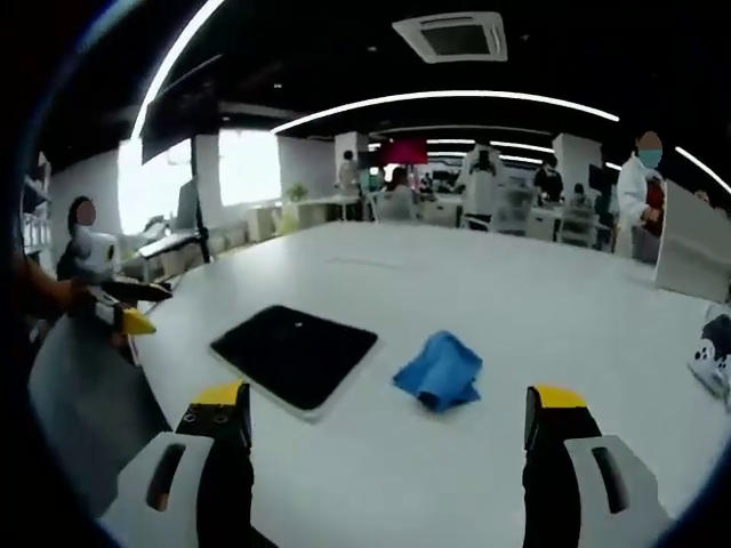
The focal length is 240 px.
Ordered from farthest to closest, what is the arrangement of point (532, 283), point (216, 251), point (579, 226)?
point (216, 251)
point (579, 226)
point (532, 283)

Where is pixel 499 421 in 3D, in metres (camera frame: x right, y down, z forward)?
(0.120, 0.142, 0.187)

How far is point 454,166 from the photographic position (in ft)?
17.113

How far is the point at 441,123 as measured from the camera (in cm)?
448.9

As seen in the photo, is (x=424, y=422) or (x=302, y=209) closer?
(x=424, y=422)

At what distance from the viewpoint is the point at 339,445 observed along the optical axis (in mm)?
178

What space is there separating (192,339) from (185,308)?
0.519 feet

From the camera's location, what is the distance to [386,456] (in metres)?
0.168

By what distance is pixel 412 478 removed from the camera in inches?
5.70

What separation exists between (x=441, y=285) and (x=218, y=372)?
1.434 feet

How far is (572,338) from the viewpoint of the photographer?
0.939 ft

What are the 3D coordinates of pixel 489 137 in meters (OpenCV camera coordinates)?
(2.635, -3.385, 4.587)

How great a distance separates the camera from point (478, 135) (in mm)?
4660

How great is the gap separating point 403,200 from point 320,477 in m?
2.342

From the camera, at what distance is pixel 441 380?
226 millimetres

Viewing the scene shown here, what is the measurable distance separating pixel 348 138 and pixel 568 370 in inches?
274.50

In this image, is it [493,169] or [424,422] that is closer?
[424,422]

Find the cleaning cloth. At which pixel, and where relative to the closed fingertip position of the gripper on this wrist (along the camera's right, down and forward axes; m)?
[440, 371], offset (0.055, 0.044, 0.113)
